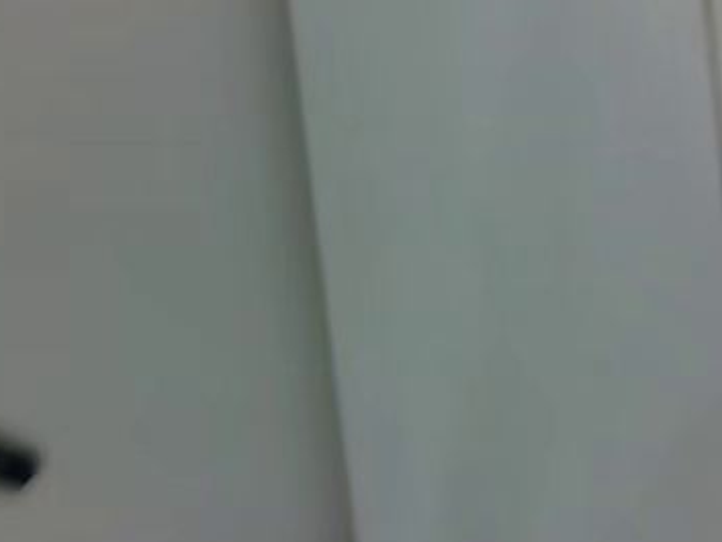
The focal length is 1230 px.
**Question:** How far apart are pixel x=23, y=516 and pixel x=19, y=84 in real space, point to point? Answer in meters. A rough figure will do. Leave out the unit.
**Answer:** 0.30

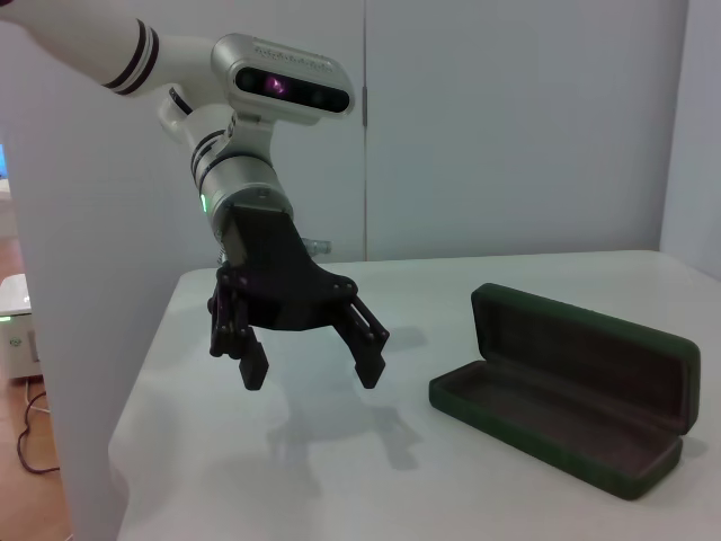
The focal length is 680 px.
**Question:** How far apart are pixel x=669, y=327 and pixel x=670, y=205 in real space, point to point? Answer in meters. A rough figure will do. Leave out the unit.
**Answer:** 0.27

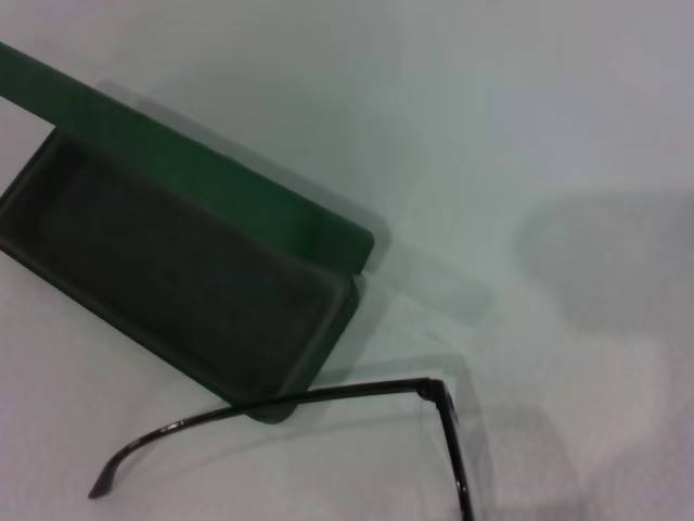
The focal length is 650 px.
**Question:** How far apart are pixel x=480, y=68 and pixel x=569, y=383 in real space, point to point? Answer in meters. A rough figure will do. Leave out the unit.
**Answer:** 0.15

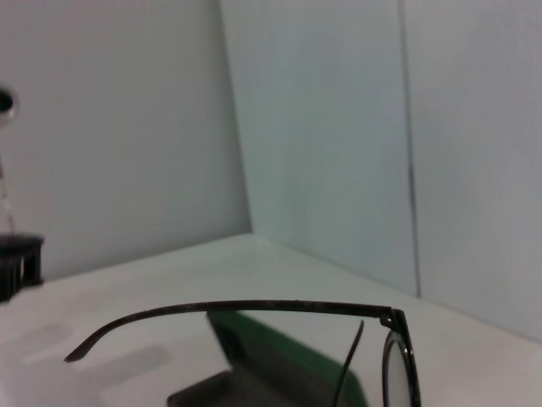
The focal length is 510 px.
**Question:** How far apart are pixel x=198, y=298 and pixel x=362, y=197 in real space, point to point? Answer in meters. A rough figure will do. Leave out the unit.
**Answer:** 0.25

